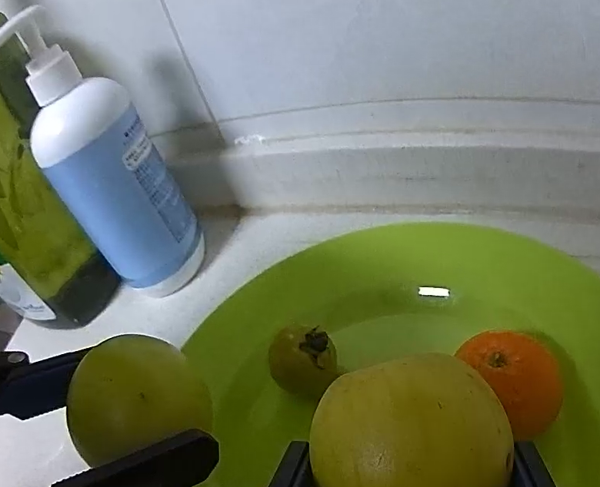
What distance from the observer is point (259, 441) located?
7.32 inches

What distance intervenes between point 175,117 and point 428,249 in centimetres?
19.2

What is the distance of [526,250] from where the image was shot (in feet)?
0.63

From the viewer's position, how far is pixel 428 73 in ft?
0.72

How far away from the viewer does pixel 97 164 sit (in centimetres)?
22.3

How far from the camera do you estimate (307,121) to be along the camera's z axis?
0.887ft

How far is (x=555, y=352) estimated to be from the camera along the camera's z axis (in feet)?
0.53

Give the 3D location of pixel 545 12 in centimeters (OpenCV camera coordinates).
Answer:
(9.9, -10.8, 17.3)

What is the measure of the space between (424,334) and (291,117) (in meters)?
0.15

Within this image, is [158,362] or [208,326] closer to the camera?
[158,362]

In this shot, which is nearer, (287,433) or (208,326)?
(287,433)

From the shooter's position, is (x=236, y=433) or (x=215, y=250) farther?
(x=215, y=250)

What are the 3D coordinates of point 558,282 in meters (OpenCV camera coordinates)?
(0.106, 0.014, 0.175)

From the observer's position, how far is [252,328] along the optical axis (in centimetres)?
21.9

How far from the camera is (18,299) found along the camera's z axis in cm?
28.4

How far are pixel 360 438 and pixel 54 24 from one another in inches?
12.97

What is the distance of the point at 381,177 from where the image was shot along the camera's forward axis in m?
0.26

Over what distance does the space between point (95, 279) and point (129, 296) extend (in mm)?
27

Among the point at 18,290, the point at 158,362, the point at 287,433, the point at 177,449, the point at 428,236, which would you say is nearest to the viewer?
the point at 177,449

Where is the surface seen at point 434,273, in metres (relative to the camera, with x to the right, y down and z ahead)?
(0.060, 0.013, 0.207)

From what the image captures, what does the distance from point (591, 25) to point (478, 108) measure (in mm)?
73

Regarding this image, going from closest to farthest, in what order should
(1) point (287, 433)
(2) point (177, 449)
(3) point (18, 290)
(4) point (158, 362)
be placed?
(2) point (177, 449) → (4) point (158, 362) → (1) point (287, 433) → (3) point (18, 290)

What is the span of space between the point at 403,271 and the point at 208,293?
12.0 centimetres
